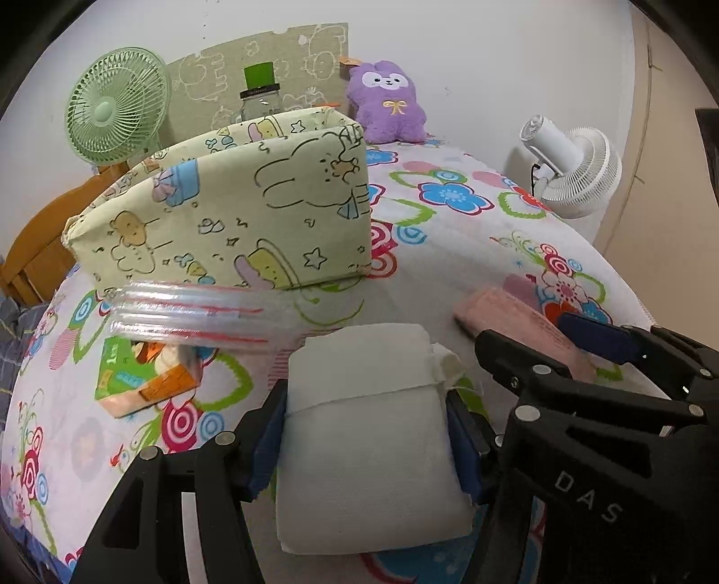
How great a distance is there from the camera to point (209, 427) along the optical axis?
4.57 inches

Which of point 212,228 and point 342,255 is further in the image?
point 342,255

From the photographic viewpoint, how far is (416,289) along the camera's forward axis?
0.567 feet

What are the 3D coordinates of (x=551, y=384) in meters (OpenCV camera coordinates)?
(0.058, 0.022, 0.069)

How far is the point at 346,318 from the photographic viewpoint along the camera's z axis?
160mm

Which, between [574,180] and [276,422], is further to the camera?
[574,180]

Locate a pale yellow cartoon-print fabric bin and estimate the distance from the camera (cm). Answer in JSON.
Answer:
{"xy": [234, 211], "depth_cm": 12.4}

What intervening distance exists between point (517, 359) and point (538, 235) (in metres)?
0.182

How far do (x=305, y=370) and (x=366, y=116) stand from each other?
490 mm

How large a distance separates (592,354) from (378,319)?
0.460 feet

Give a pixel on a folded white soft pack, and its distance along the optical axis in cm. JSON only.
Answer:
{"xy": [369, 431], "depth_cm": 8.3}

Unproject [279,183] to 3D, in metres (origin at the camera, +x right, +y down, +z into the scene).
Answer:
(-0.040, -0.063, 0.119)

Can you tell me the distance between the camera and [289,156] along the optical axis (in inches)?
4.31

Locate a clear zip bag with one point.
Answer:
(193, 317)

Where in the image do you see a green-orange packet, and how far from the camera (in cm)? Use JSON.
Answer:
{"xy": [144, 378], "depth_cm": 11.1}

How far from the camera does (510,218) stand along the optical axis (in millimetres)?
235

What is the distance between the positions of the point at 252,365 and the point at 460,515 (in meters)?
0.123

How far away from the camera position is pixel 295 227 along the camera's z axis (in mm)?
141

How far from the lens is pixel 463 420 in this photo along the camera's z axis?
0.079 metres

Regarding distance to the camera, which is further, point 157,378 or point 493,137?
point 493,137

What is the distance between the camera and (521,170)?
65.9 centimetres
